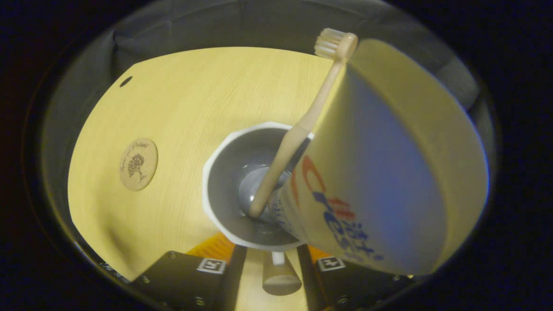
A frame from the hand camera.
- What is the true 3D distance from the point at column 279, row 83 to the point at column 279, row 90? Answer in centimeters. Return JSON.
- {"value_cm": 2.3}
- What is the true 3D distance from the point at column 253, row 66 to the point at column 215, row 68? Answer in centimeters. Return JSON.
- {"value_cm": 8.0}
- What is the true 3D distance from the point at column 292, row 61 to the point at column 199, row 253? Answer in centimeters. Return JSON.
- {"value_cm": 37.3}
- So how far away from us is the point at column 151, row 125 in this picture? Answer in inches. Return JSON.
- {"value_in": 7.3}
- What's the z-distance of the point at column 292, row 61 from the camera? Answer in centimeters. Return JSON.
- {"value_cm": 26.7}
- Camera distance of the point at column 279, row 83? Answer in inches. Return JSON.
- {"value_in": 9.2}
